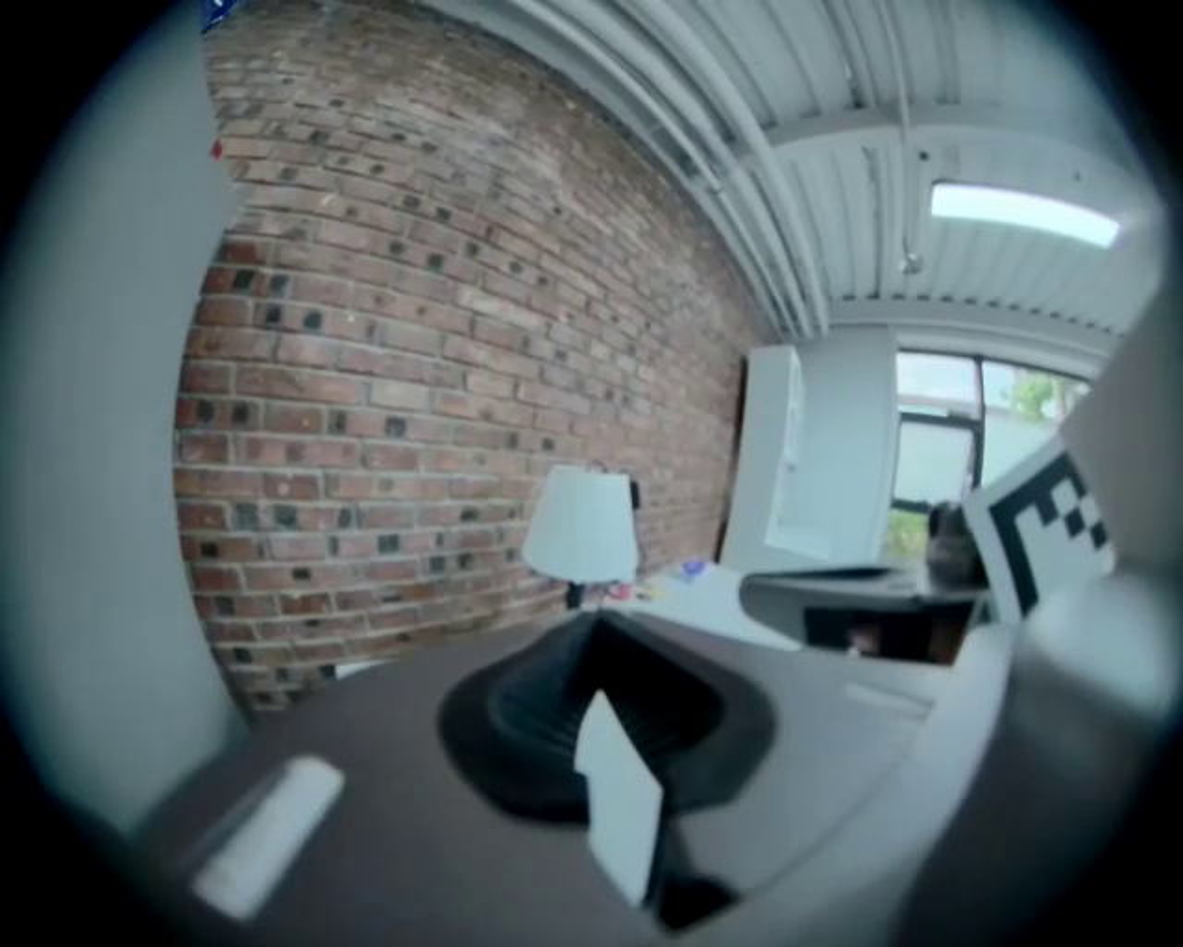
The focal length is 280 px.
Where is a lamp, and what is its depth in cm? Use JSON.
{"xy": [581, 522], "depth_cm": 44.0}
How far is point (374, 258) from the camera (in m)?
0.365
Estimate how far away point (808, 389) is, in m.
2.051
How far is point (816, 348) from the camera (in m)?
2.005
